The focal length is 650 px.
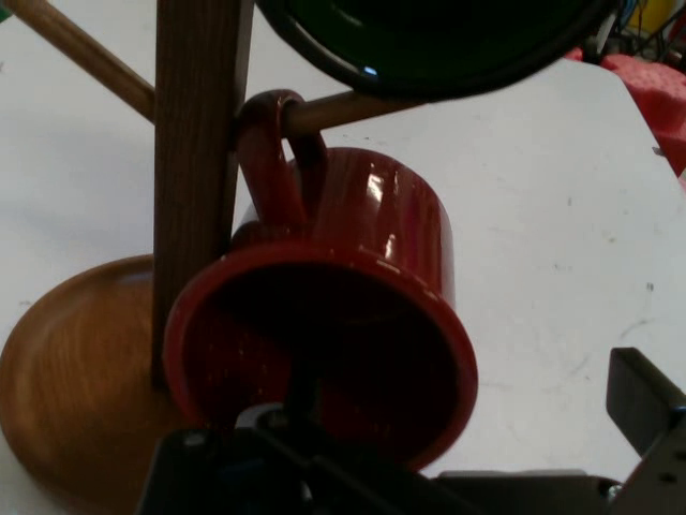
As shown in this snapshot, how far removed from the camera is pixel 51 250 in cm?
35.7

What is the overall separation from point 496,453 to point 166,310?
168 mm

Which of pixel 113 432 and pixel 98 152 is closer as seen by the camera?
pixel 113 432

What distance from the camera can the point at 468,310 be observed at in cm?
38.1

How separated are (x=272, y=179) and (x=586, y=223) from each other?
0.350 meters

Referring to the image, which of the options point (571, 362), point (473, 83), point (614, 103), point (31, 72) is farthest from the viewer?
point (614, 103)

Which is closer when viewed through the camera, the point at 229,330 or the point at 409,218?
the point at 409,218

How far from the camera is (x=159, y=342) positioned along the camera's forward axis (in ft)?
0.842

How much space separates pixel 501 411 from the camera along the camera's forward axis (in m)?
0.326

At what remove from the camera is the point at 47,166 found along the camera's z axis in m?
0.415

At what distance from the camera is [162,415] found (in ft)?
0.875

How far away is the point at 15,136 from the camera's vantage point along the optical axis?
0.435 meters

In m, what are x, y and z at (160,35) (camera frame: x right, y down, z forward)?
(-0.049, -0.060, 0.177)

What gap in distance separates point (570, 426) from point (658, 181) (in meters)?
0.313

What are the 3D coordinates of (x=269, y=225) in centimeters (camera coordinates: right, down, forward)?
(-2.3, -1.0, 20.0)

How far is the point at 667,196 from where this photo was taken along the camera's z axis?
0.537 metres

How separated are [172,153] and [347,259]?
6.3 centimetres

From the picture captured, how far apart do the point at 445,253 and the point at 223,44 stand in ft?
0.331

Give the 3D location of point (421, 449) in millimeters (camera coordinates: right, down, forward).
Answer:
(26, 64, 216)

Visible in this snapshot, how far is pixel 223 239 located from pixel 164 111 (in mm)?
50

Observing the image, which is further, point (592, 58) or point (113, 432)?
point (592, 58)

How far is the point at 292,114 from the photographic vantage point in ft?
0.651

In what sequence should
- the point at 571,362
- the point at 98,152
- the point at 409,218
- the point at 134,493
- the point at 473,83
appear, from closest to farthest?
the point at 473,83
the point at 409,218
the point at 134,493
the point at 571,362
the point at 98,152
